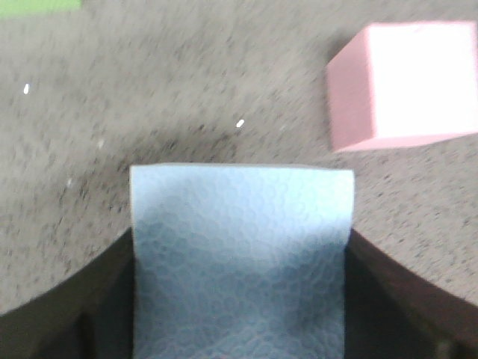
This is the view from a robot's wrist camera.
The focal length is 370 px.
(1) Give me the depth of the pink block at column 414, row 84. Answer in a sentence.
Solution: From the viewpoint of this photo, the pink block at column 414, row 84 is 19.5 cm away.
